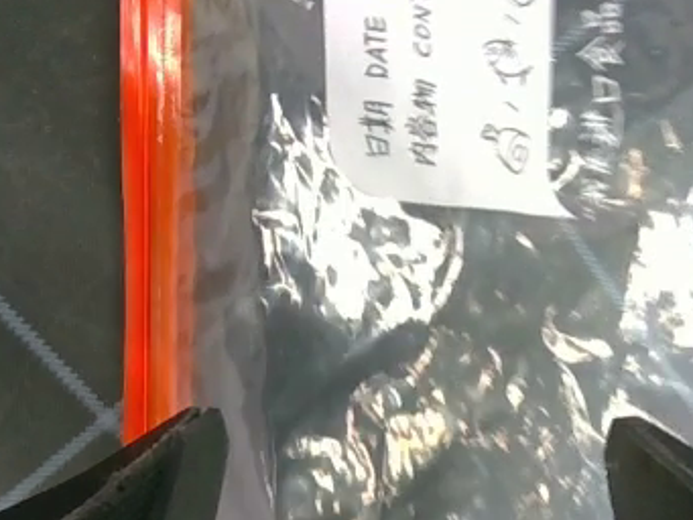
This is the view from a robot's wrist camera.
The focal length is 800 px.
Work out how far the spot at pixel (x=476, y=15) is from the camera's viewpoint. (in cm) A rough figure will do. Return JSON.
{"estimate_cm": 18}

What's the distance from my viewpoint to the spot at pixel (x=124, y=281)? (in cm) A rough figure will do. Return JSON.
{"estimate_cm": 18}

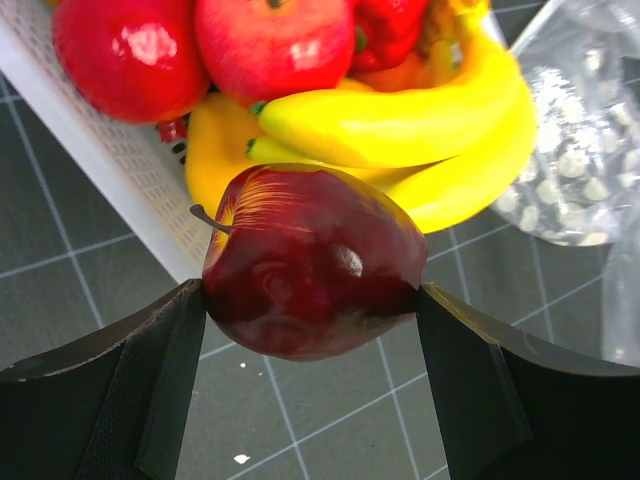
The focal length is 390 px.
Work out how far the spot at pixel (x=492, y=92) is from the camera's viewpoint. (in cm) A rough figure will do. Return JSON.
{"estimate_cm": 20}

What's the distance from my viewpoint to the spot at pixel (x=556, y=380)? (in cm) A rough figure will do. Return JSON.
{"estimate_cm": 6}

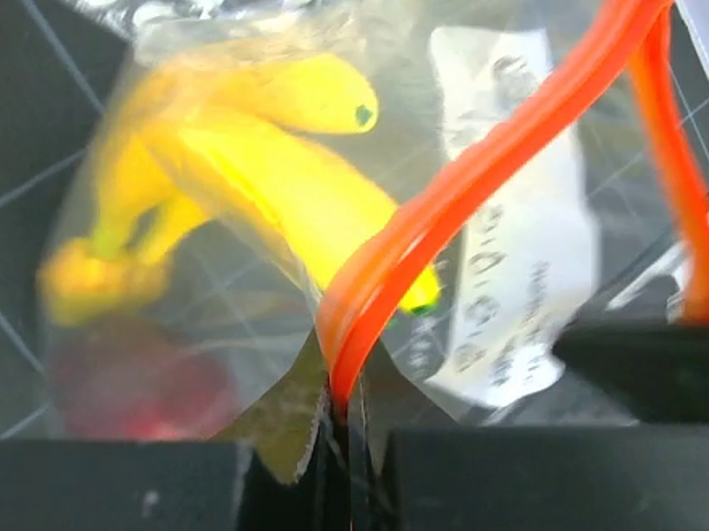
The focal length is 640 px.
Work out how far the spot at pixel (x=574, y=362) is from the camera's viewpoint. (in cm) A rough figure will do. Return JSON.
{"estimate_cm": 20}

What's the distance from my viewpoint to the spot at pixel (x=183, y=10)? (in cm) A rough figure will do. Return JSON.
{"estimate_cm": 37}

